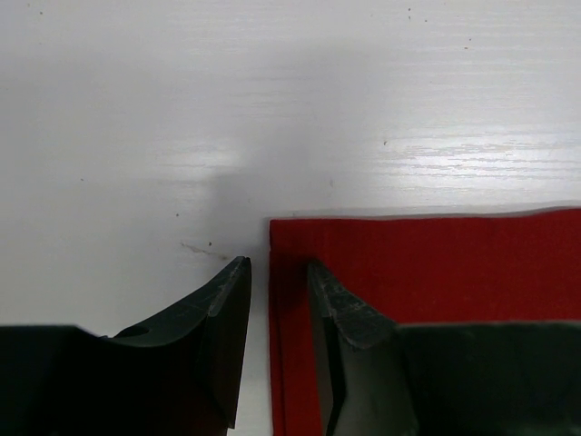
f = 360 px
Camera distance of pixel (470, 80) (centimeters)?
14.7
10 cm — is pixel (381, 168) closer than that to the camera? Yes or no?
No.
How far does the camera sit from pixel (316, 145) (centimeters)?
14.8
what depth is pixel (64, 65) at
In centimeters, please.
13.6
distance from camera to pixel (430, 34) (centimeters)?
14.2
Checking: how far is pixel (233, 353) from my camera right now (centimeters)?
10.2
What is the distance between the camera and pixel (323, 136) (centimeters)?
14.7
